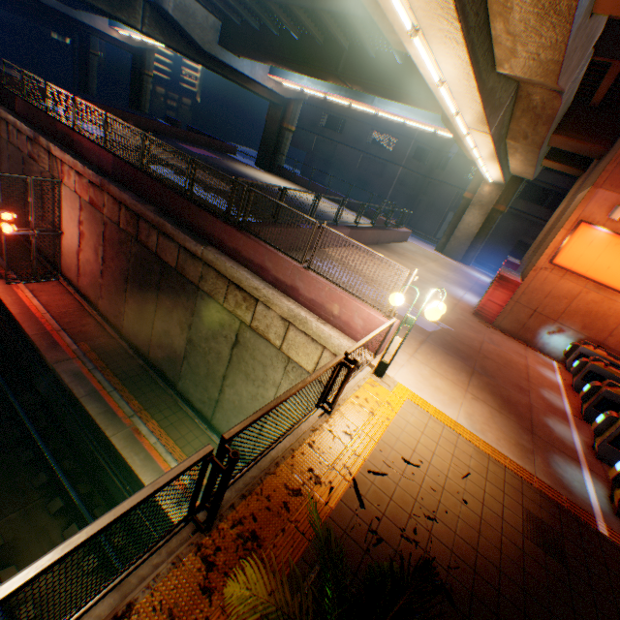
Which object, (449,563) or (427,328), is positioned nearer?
(449,563)

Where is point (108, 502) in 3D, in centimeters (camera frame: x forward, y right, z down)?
(962, -627, 597)

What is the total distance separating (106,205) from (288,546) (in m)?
13.6

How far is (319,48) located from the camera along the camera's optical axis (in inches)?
714

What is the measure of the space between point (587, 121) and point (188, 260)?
1674 cm

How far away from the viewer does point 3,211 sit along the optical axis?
12742 millimetres

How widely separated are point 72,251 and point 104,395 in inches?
315

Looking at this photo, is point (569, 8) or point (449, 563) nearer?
point (449, 563)

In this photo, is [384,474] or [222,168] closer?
[384,474]

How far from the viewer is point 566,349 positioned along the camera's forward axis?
37.8 feet

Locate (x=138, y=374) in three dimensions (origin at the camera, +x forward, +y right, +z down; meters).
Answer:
(12.39, -6.87, 2.57)

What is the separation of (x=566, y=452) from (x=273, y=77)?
31.4 meters

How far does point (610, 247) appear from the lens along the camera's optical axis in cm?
1041

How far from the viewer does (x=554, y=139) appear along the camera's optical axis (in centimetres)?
1380

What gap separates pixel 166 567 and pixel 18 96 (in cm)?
2208

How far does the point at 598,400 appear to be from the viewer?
812 centimetres

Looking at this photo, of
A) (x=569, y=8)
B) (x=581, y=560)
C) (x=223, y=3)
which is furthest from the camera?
(x=223, y=3)

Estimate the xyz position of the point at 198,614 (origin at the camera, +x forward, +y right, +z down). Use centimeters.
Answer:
(261, -94, 257)

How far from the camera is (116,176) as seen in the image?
1178 cm

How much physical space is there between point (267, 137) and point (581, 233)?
3035 cm

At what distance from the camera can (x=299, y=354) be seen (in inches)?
328

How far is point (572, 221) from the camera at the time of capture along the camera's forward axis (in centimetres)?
1096

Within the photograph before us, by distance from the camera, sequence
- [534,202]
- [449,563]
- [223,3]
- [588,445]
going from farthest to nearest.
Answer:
1. [534,202]
2. [223,3]
3. [588,445]
4. [449,563]
